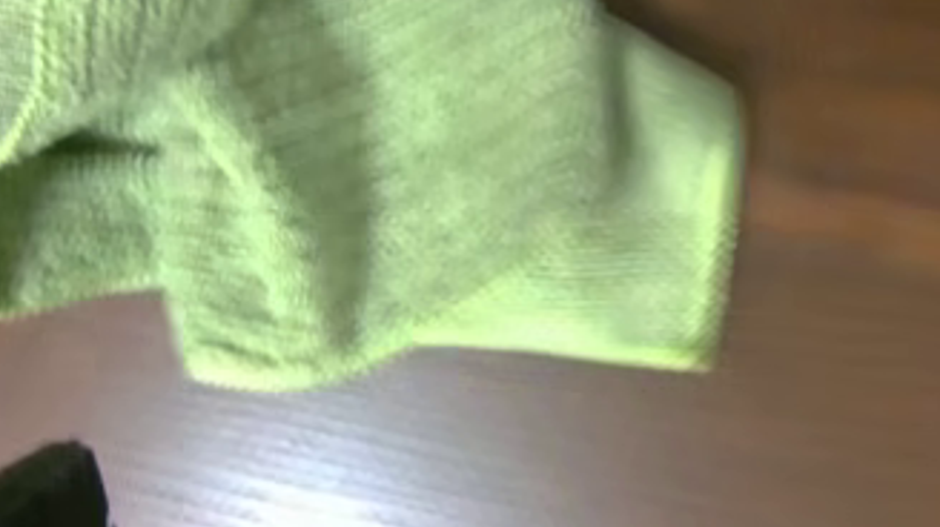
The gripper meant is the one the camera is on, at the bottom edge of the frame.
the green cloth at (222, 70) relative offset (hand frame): Left 2.6 inches, then up 0.4 inches, then forward 4.4 inches
